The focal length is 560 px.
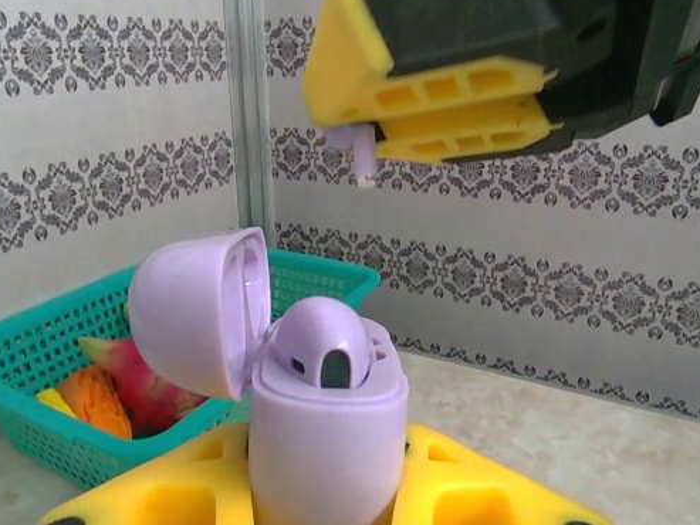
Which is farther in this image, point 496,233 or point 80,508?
point 496,233

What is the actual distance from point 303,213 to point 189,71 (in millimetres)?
234

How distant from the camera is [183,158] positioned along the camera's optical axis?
66.8 cm

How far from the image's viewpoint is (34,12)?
47.7cm

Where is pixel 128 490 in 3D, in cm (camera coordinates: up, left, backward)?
(-2.9, 2.8, -6.9)

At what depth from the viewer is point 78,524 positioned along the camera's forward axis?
62 millimetres

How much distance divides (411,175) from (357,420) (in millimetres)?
628

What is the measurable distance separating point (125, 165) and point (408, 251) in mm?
350

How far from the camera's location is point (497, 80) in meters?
0.134

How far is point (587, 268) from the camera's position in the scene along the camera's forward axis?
61.4cm

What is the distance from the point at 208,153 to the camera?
70.5cm

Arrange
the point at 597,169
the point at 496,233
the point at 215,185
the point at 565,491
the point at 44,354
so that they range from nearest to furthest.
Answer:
the point at 565,491, the point at 44,354, the point at 597,169, the point at 496,233, the point at 215,185

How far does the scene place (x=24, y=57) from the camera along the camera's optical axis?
18.71 inches

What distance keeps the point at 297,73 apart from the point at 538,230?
350 millimetres

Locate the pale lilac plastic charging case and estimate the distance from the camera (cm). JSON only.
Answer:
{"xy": [328, 436], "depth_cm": 6.4}

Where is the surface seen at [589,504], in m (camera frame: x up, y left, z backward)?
(-0.184, -0.182, -0.434)

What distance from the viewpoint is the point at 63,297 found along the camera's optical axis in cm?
53.7

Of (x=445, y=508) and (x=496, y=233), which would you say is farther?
(x=496, y=233)
